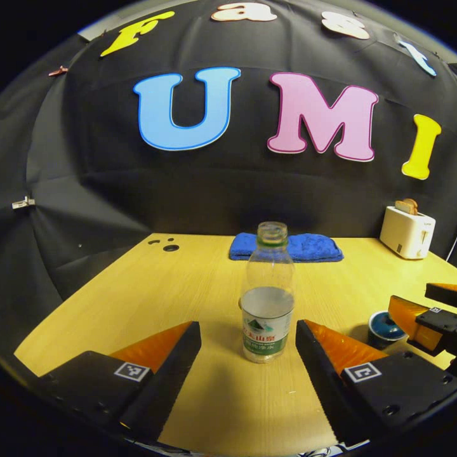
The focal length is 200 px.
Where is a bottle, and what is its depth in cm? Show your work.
Pixel: (268, 299)
Endpoints: (242, 291), (293, 292)
Apparent size = √((293 - 242)² + (292 - 291)²) = 51 px
Real size ≈ 5.5 cm
Distance from the camera = focal length · real size / apparent size = 200 · 5.5 / 51 = 21.6 cm
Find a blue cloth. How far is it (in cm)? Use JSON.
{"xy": [310, 248], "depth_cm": 58.0}
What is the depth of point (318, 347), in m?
0.104
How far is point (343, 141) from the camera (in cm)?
51.3
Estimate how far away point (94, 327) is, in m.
0.262
